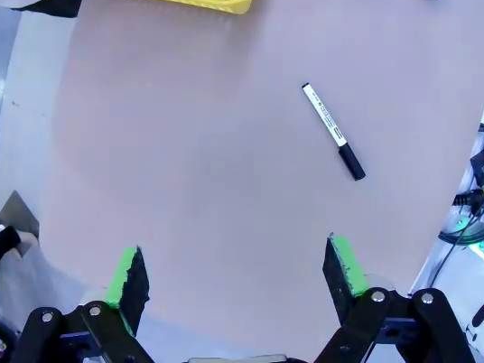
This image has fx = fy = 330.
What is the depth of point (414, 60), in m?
0.359
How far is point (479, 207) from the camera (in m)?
0.473
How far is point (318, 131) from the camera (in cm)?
39.5
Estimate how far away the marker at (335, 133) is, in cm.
41.0
